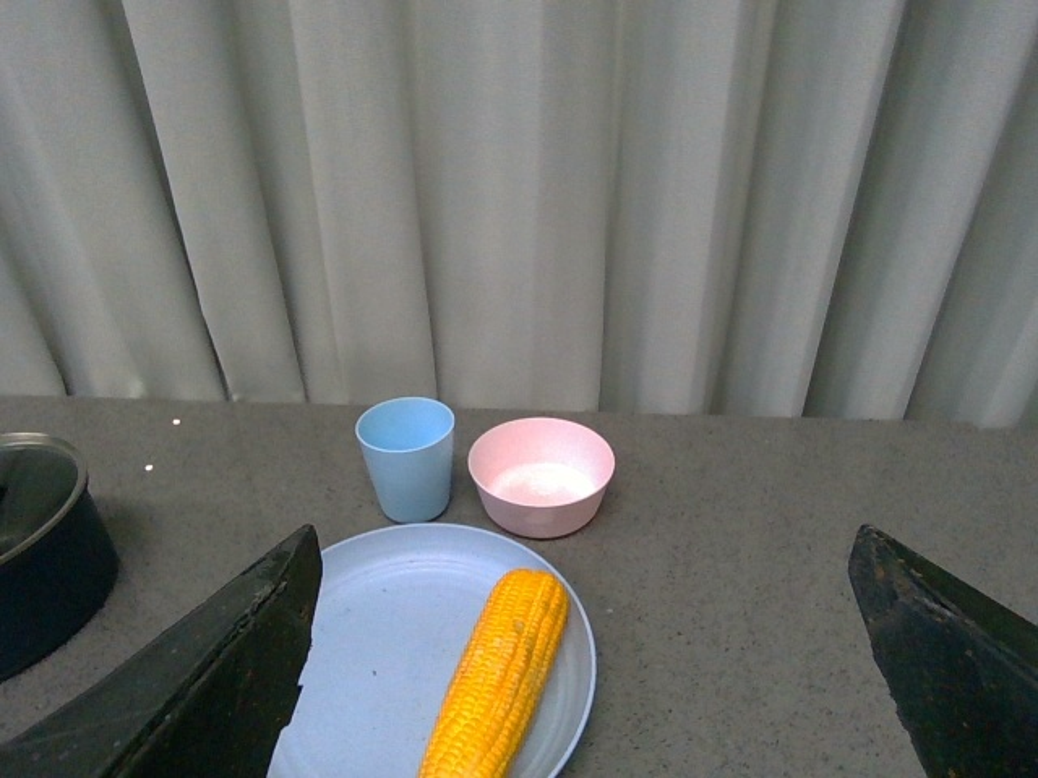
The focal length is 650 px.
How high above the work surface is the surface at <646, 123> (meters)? Its height is 0.281 m.
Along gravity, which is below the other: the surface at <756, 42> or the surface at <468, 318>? The surface at <468, 318> is lower.
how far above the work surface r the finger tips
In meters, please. The tips are 0.291 m up.
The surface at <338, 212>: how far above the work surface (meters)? It's 0.212 m up.
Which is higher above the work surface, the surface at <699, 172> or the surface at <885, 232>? It's the surface at <699, 172>.
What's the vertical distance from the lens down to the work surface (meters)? The camera is at 0.361 m.
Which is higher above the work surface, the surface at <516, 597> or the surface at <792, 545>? It's the surface at <516, 597>.
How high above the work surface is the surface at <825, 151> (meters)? It's 0.261 m up.
